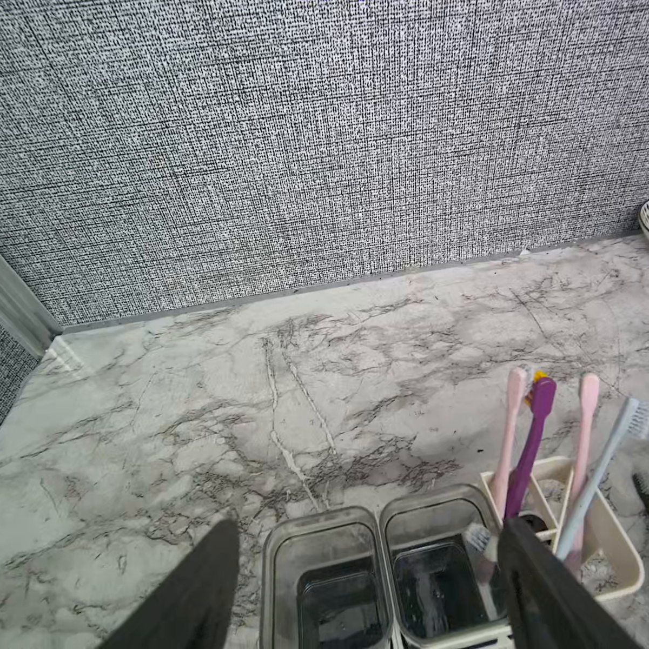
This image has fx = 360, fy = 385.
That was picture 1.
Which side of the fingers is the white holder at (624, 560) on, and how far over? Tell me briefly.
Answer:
Estimate: 161 mm to the right.
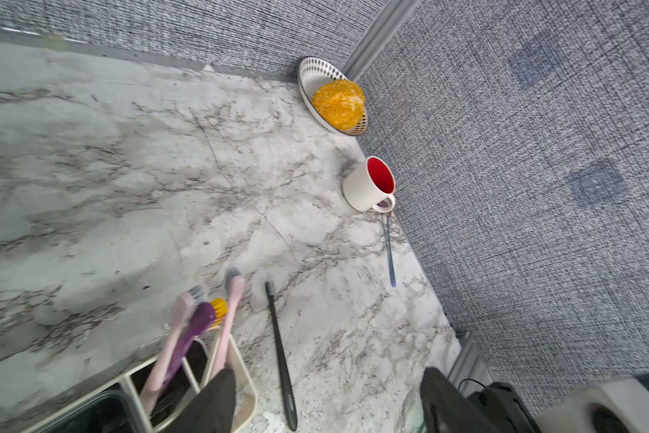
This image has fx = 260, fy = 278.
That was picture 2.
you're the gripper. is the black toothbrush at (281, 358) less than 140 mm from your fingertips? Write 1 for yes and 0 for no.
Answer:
0
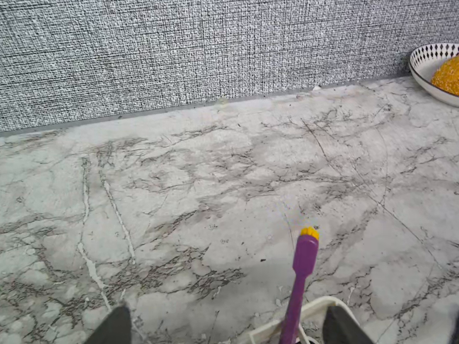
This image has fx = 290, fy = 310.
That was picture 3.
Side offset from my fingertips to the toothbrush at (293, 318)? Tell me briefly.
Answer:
For the toothbrush at (293, 318): 46 mm to the right.
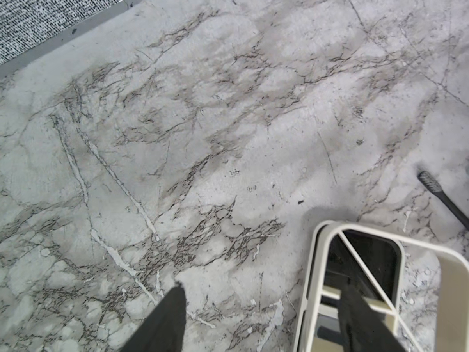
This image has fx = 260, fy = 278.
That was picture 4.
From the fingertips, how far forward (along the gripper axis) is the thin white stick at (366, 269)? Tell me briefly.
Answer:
Close to 103 mm.
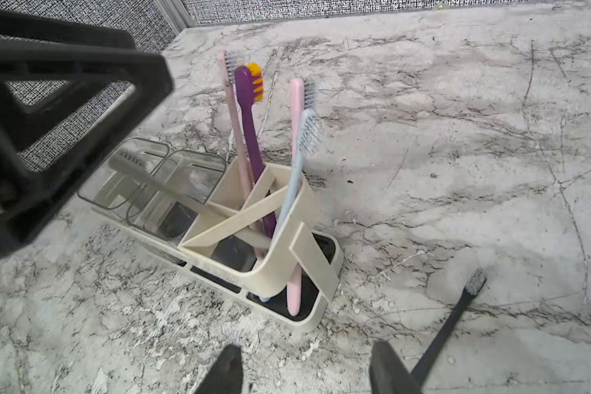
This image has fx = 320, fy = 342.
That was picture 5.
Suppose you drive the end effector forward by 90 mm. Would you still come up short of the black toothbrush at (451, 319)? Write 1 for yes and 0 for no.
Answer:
1
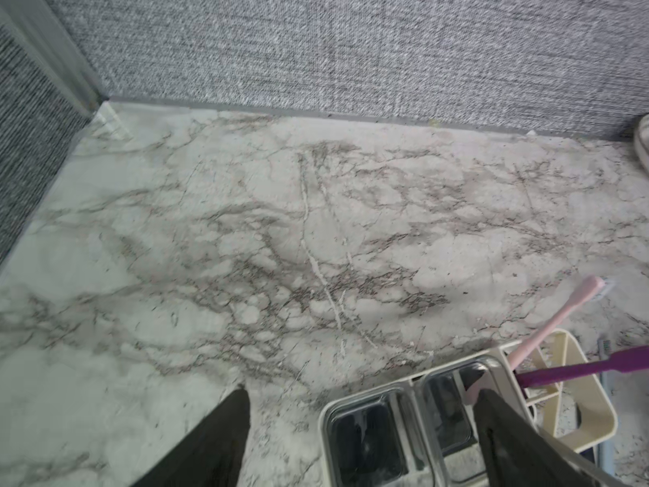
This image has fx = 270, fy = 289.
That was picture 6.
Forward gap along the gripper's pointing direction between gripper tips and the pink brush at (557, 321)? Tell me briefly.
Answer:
Roughly 94 mm.
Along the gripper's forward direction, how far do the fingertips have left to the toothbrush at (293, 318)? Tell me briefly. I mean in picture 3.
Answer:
Looks like 59 mm.
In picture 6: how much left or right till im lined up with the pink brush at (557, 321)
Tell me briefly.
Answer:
Probably 147 mm to the right.
